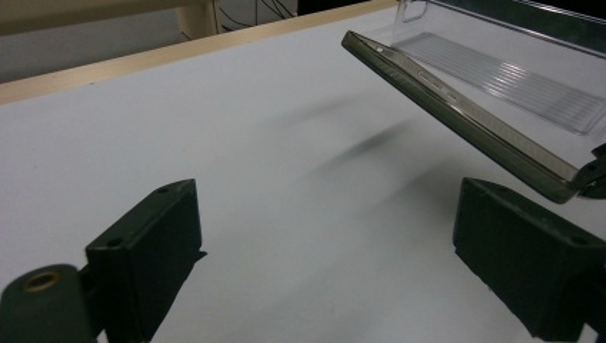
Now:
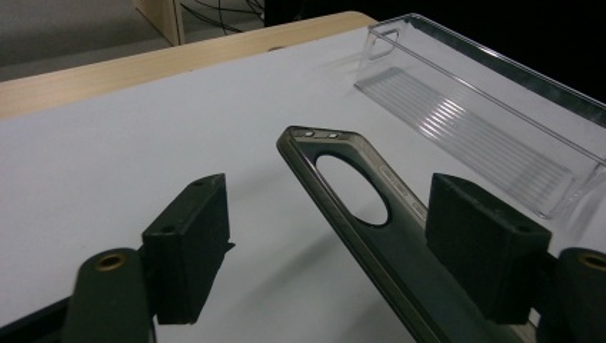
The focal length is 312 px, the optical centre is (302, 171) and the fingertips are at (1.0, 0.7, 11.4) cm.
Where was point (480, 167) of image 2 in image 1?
[514, 100]
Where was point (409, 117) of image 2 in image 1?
[442, 66]
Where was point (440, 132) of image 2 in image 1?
[473, 75]
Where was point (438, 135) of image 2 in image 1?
[471, 77]
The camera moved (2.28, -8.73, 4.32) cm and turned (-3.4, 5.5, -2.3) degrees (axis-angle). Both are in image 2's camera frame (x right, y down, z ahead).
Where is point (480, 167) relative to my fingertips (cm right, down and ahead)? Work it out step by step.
Same point in image 1: (514, 100)
Lens distortion: small
With the camera's turn undone = (514, 100) rotated by (3.4, -5.5, 2.3) degrees = (478, 93)
Disparity in y = 93 - 167 = -74 px
Pixels from centre = 93 - 171 = -78 px
Depth = (focal length * move down - pixels from centre * move ahead) / disparity = (312 * (-8.73) - (-78) * 4.32) / (-74) = (-2723.76 - (-336.96)) / (-74) = -2386.8 / (-74) = 32.3 cm
Right of the camera ~ 18.7 cm
Down from the camera ~ -0.4 cm
Offset = (right, down, depth) - fingertips = (18.7, -0.4, 32.3) - (1.0, 0.7, 11.4) = (17.7, -1.1, 20.9) cm
Between the fingers? no
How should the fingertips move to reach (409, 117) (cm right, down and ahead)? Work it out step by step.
Same point in image 1: (442, 66)
Lens distortion: small
With the camera's turn undone = (442, 66) rotated by (3.4, -5.5, 2.3) degrees = (414, 54)
Disparity in y = 54 - 117 = -63 px
Pixels from centre = 54 - 171 = -117 px
Depth = (focal length * move down - pixels from centre * move ahead) / disparity = (312 * (-8.73) - (-117) * 4.32) / (-63) = (-2723.76 - (-505.44)) / (-63) = -2218.32 / (-63) = 35.2 cm
Right of the camera = (x - centre x) * depth / focal length = (409 - 302) * 35.2 / 312 = 12.1 cm
Down from the camera = (y - centre y) * depth / focal length = (117 - 171) * 35.2 / 312 = -6.1 cm
Offset = (right, down, depth) - fingertips = (12.1, -6.1, 35.2) - (1.0, 0.7, 11.4) = (11.1, -6.8, 23.8) cm
Between the fingers? no
